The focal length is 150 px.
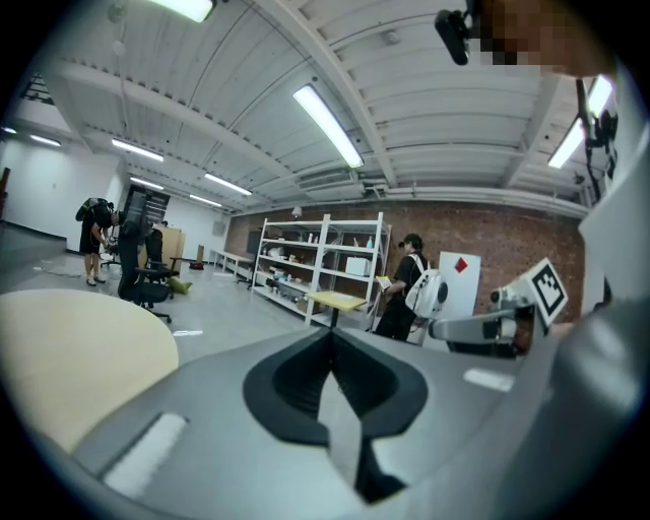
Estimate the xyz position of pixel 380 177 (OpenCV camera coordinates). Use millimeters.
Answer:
(980, -1427, 2562)

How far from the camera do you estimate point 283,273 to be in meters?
3.307

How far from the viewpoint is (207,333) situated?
1.440 metres

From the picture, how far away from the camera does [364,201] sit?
2.855 metres

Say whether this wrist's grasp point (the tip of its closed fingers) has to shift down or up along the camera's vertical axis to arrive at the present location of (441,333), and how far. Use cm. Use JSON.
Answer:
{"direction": "down", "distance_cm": 3.4}

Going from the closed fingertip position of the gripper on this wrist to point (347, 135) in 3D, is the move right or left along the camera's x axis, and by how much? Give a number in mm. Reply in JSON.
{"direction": "right", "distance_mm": 210}

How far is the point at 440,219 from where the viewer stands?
2150mm

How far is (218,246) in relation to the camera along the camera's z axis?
5.506 meters

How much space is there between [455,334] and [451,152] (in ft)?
8.277

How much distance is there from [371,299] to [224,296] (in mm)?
2973

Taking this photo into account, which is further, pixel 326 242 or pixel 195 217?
pixel 195 217

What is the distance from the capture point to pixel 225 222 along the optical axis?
218.86 inches

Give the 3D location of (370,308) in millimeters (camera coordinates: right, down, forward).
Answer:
(703, 881, 2368)

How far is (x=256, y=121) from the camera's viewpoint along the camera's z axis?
1.601 m

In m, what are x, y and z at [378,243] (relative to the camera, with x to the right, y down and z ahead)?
(0.707, -0.155, 2.047)

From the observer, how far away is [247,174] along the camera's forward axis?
3136 mm

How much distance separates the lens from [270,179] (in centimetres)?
331.4

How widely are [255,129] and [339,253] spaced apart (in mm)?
2586

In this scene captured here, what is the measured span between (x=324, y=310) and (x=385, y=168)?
106.92 inches

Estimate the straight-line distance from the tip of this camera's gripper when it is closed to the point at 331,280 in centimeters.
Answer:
293.7

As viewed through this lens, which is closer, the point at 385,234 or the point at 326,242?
the point at 385,234

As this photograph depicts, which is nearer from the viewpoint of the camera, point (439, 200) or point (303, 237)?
point (439, 200)

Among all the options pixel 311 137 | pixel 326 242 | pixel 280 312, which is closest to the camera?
pixel 311 137

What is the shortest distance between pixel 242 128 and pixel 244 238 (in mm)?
4176

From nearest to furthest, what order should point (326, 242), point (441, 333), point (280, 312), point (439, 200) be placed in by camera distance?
1. point (441, 333)
2. point (439, 200)
3. point (280, 312)
4. point (326, 242)

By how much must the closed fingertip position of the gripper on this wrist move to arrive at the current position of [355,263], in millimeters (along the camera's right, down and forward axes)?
(412, 79, 2084)

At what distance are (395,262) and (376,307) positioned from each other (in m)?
0.826
